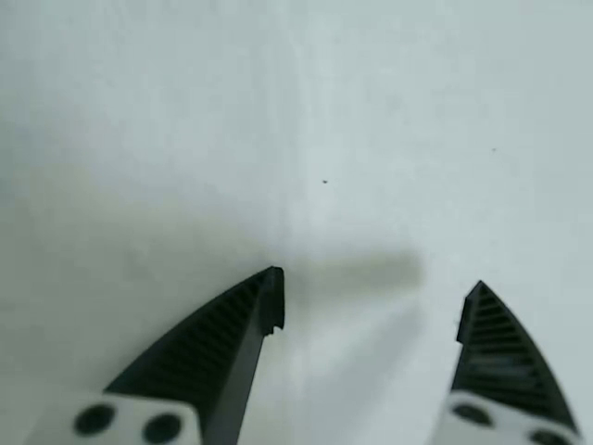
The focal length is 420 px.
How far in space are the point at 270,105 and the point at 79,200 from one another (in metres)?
0.059

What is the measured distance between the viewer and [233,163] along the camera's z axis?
0.399ft

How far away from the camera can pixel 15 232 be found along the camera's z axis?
0.110m

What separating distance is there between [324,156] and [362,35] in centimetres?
3.7

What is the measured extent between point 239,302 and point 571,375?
0.425 ft

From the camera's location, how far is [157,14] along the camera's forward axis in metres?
0.113

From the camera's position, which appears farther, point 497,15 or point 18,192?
point 497,15

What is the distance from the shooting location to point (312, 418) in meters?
0.134

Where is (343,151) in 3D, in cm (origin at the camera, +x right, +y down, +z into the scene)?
(1.1, -2.2, 12.8)

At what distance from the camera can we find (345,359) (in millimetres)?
134

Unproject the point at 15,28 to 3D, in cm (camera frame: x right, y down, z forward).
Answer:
(-7.5, -5.0, 10.6)

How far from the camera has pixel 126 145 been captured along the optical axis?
0.378ft

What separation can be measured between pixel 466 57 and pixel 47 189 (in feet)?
0.423

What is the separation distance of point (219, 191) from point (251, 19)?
0.049 m

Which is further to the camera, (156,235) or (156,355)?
(156,235)

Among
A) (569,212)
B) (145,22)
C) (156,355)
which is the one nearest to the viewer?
(156,355)

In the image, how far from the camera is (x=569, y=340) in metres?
0.152

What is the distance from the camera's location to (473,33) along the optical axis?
0.133 metres

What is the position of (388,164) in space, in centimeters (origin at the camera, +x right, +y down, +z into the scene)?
(2.6, -1.8, 13.1)

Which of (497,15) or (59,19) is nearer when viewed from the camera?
(59,19)

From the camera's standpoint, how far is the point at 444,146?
135 mm

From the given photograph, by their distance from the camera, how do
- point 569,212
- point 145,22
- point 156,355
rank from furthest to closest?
point 569,212 → point 145,22 → point 156,355
